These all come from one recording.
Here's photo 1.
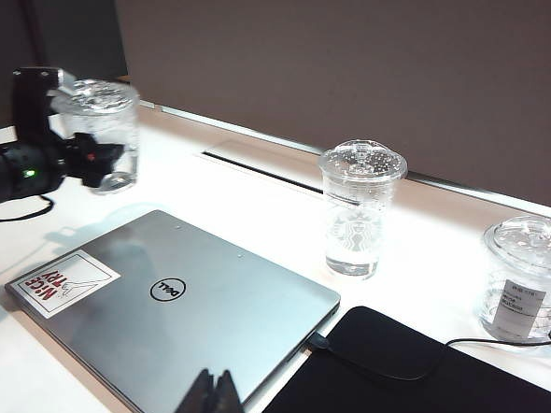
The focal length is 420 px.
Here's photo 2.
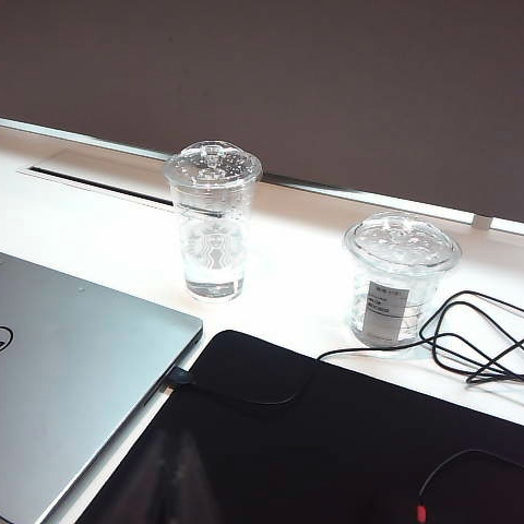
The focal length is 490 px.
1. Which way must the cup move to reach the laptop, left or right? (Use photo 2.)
Left
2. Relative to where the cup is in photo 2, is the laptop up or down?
Down
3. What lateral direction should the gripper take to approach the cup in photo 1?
Right
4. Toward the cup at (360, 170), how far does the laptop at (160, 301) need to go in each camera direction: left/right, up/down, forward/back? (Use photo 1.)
0.220 m to the right, 0.144 m up, 0.019 m back
